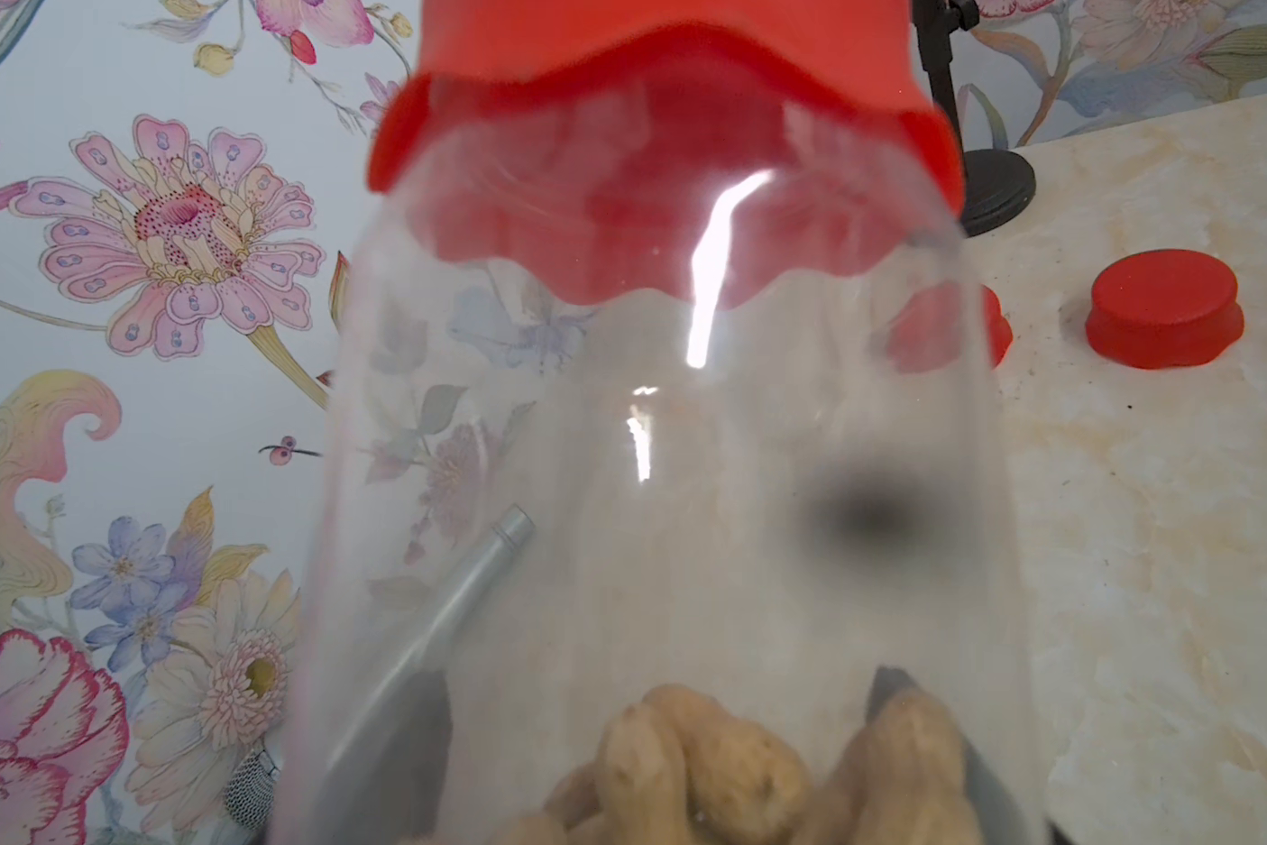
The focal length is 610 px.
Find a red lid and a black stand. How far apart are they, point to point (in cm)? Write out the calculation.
Red lid: at (1166, 318), depth ≈ 33.5 cm
Black stand: at (997, 171), depth ≈ 52.4 cm
Offset across the image ≈ 13.2 cm
Depth offset = 52.4 - 33.5 = 18.9 cm
Total distance = √(offset across the image² + depth offset²) = √(13.2² + 18.9²) = 23.1 cm
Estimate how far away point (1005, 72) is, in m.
0.598
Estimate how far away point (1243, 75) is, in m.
0.525
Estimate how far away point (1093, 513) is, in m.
0.308
